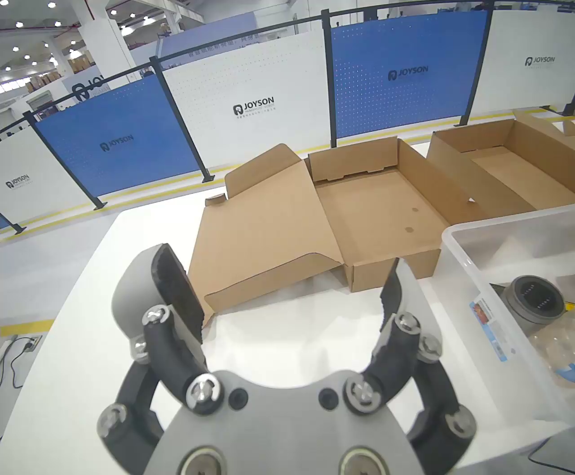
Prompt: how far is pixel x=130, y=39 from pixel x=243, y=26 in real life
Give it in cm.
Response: 160.5 cm

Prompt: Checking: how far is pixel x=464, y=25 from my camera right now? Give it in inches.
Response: 62.9 in

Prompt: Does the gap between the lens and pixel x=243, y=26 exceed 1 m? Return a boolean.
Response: true

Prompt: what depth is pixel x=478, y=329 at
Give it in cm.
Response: 21.0 cm

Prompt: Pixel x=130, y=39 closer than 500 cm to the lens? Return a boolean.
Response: true

